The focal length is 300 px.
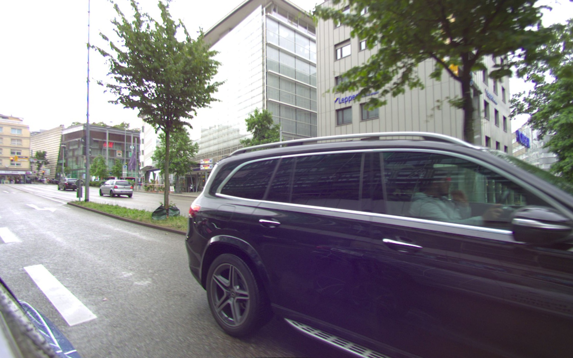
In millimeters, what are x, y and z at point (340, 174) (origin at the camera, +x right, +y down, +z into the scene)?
(442, -26, 2271)

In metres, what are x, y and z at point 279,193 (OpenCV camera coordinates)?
(-0.02, 0.13, 2.62)

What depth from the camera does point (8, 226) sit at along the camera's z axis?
941cm

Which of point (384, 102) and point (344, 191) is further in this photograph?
point (384, 102)

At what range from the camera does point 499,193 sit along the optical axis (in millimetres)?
1624

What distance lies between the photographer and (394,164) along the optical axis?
2213mm

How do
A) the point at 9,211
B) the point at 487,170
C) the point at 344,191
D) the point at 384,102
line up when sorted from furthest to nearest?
the point at 9,211, the point at 384,102, the point at 344,191, the point at 487,170

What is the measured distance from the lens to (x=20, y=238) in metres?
7.38

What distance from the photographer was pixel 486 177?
1.73 meters

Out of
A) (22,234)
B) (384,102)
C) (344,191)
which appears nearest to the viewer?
(344,191)

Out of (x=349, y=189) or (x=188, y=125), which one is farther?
(x=188, y=125)

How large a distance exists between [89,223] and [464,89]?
10892mm

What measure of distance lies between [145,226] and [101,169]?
58.0 meters

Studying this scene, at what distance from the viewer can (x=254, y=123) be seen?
24.1m

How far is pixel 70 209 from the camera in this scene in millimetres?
14185

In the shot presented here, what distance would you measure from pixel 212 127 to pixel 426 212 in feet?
152

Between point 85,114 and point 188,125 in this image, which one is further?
point 85,114

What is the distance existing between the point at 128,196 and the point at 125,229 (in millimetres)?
17699

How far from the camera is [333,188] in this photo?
7.47 ft

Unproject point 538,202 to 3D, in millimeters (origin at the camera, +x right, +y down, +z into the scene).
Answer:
(1284, 117, 1489)

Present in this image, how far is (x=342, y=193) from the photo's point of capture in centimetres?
216

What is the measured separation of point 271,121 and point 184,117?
1466 centimetres

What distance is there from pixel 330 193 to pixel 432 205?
1.08m
